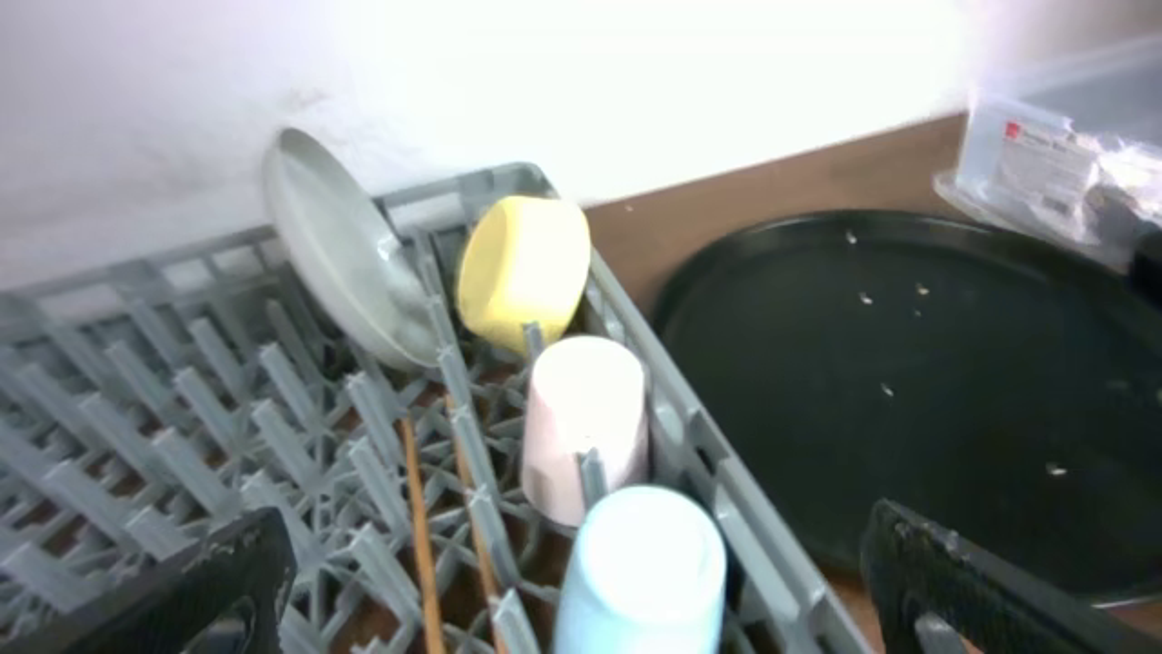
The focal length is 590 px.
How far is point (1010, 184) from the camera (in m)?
0.512
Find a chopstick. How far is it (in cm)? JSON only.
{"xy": [433, 625], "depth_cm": 29.0}
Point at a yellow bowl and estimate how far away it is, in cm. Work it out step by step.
Pixel: (527, 253)
Opposite edges: (502, 346), (544, 199)
Size in pixels = √((544 - 502)² + (346 - 199)²) = 153 px
Actual size ≈ 10.3 cm
Depth = focal length × actual size / size in pixels = 590 × 10.3 / 153 = 39.7 cm
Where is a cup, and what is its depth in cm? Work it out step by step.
Pixel: (643, 587)
Opposite edges: (567, 569), (725, 569)
Size in pixels = 725 - 567 = 158 px
Actual size ≈ 5.9 cm
Depth = focal length × actual size / size in pixels = 590 × 5.9 / 158 = 22.0 cm
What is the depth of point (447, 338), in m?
0.391
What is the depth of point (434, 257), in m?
0.503
